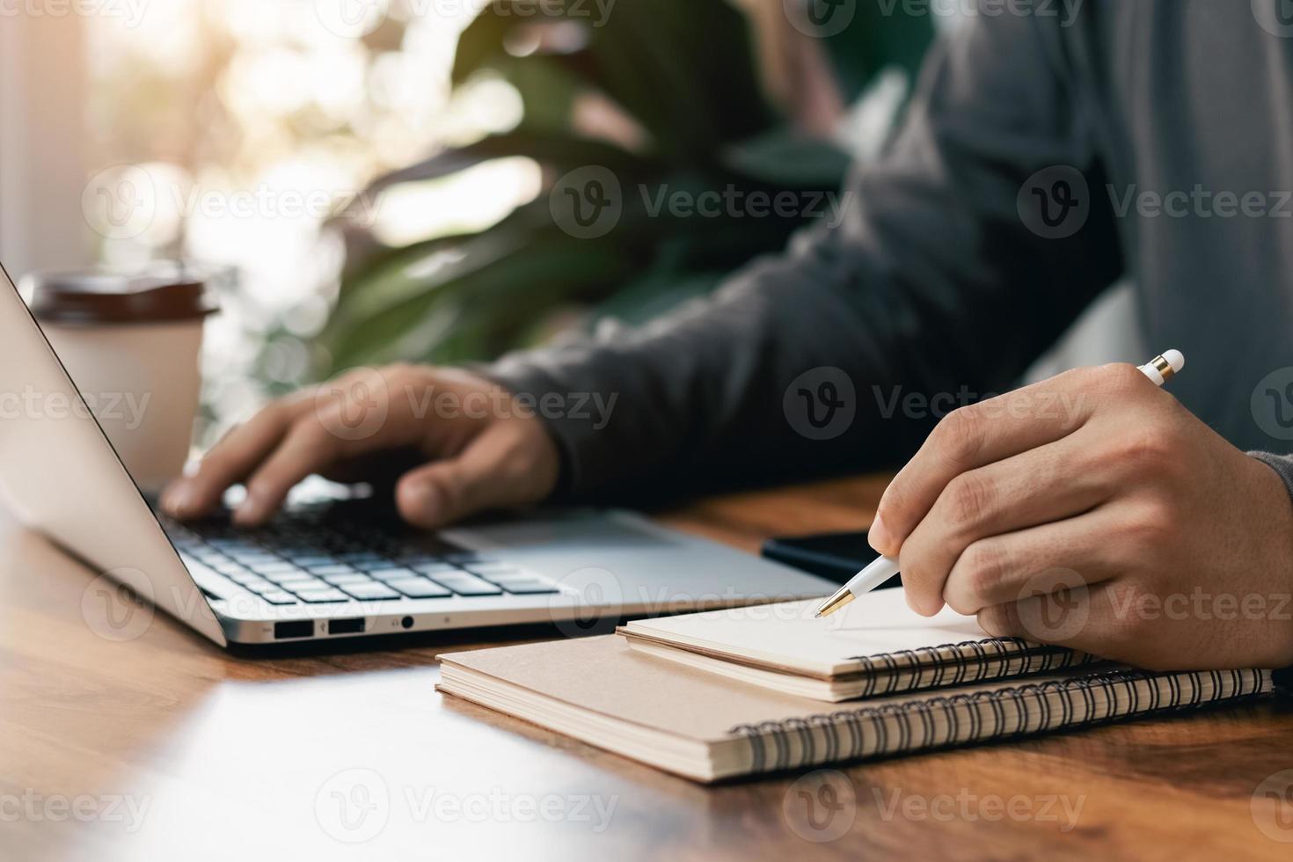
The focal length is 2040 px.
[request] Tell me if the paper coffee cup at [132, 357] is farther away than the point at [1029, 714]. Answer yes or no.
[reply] yes
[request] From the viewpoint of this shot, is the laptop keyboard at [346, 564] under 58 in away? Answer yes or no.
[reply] yes
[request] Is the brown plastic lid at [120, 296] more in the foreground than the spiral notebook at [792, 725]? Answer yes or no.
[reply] no
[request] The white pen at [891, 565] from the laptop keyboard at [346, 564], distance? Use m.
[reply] about 0.222 m
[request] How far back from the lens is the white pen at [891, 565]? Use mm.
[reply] about 632 mm
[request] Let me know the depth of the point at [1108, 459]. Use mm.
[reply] about 619 mm
